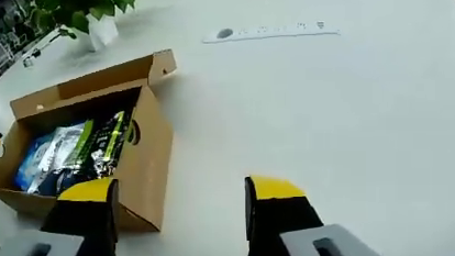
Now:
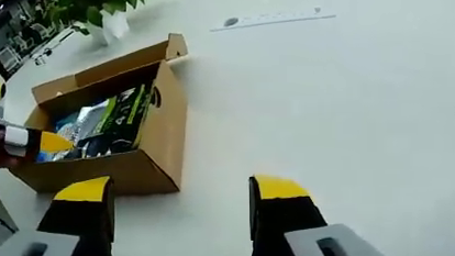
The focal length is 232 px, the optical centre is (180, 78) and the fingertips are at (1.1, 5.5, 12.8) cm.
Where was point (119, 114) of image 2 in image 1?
[95, 147]
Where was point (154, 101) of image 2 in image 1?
[132, 137]
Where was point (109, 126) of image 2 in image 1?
[84, 159]
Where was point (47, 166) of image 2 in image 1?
[22, 195]
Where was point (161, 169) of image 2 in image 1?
[138, 215]
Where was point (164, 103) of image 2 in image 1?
[143, 138]
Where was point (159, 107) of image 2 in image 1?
[138, 143]
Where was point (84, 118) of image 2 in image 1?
[60, 142]
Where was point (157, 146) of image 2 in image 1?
[134, 190]
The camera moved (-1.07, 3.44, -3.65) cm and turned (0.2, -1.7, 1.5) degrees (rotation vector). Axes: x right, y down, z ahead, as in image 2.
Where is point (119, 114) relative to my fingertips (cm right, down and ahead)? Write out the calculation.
Match in image 1: (95, 147)
Lens distortion: too large to triangulate
Depth by eye ≈ 28.7 cm
Right of the camera ≈ -7.8 cm
Down from the camera ≈ 4.6 cm
Offset = (right, down, depth) - fingertips = (-7.8, 4.6, 28.7) - (1.1, 5.5, 12.8) = (-8.9, -0.9, 15.9) cm
Is that point where the fingertips would close? no
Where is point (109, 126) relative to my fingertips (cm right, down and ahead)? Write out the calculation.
Match in image 1: (84, 159)
Lens distortion: too large to triangulate
Depth by eye ≈ 27.5 cm
Right of the camera ≈ -8.8 cm
Down from the camera ≈ 6.0 cm
Offset = (right, down, depth) - fingertips = (-8.8, 6.0, 27.5) - (1.1, 5.5, 12.8) = (-9.9, 0.5, 14.7) cm
Is that point where the fingertips would close? no
